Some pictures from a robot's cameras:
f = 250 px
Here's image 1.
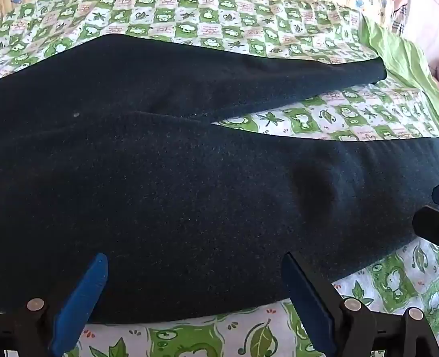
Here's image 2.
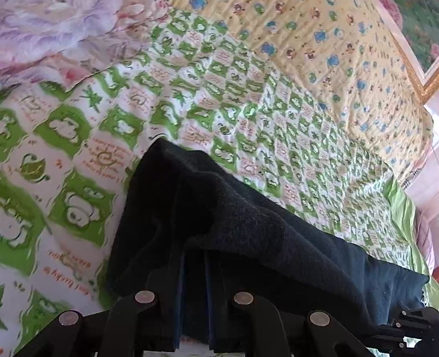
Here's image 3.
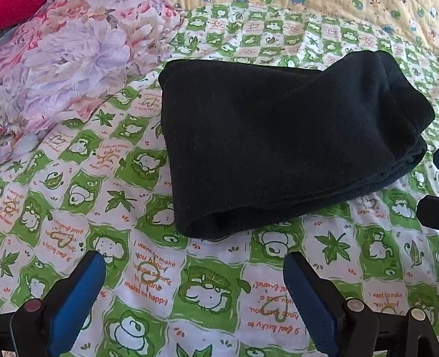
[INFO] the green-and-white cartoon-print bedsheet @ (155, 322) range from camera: 12.0 cm.
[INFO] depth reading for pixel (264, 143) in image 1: 21.2 cm.
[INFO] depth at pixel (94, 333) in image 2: 5.8 cm.
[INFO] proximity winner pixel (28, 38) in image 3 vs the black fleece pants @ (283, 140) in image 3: The black fleece pants @ (283, 140) in image 3.
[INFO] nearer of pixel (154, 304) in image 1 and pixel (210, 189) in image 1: Pixel (154, 304) in image 1.
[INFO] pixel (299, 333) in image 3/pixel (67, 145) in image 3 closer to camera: Pixel (299, 333) in image 3.
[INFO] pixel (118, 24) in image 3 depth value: 33.2 cm.
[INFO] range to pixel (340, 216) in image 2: 41.7 cm.
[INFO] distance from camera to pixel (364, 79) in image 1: 33.4 cm.
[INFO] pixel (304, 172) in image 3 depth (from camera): 14.7 cm.
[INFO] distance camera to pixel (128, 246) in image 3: 15.4 cm.
